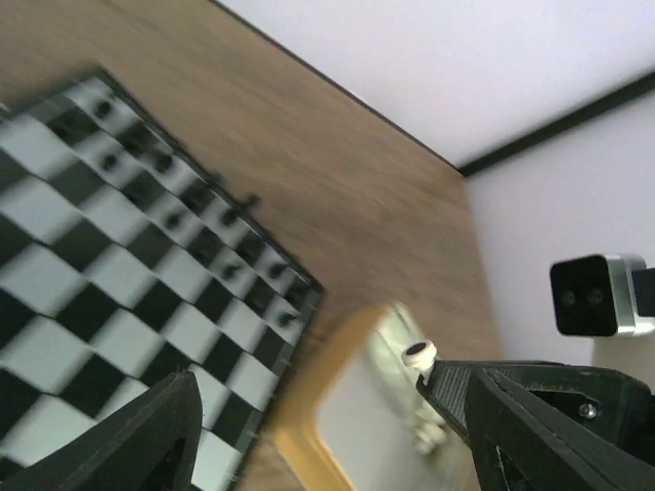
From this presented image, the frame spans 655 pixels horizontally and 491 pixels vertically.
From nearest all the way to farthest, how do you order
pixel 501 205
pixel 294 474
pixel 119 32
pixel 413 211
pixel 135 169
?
pixel 135 169 < pixel 294 474 < pixel 119 32 < pixel 413 211 < pixel 501 205

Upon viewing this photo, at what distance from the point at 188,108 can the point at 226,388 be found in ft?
0.853

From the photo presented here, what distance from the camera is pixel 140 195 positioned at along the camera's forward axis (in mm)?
296

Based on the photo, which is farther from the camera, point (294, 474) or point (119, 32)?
point (119, 32)

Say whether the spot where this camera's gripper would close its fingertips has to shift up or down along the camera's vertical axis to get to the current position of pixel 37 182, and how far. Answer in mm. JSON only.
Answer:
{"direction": "up", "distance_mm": 77}

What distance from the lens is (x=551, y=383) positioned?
0.170 m

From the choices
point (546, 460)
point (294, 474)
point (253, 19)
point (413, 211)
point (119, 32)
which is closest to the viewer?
point (546, 460)

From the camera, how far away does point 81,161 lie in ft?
0.912

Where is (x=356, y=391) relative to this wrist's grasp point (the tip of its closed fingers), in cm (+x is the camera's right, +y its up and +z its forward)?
(2.5, -11.2, 31.9)

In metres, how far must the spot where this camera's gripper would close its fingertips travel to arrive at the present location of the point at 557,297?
0.181

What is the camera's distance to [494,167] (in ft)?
2.793

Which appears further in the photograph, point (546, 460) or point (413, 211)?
point (413, 211)

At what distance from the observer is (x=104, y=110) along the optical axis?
0.991 feet

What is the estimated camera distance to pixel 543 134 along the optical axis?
30.39 inches

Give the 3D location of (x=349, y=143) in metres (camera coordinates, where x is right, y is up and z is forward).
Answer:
(0.025, 0.148, 0.565)

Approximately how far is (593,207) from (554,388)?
0.659 metres

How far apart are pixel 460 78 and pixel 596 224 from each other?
34.6 centimetres

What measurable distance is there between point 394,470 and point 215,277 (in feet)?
0.904

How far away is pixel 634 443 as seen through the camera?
16.6cm

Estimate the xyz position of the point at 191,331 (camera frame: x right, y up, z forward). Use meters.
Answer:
(-0.103, -0.061, 0.294)

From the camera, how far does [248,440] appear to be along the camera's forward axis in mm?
298

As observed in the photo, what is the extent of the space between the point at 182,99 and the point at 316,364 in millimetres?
283

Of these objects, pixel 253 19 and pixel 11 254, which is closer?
pixel 11 254

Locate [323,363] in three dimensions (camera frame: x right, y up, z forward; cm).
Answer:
(-0.7, -10.6, 37.1)

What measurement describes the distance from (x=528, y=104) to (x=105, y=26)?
0.672 meters

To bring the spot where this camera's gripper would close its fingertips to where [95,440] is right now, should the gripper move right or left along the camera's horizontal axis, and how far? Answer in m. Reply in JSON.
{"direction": "left", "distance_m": 0.037}

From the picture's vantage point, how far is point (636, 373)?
18.7 centimetres
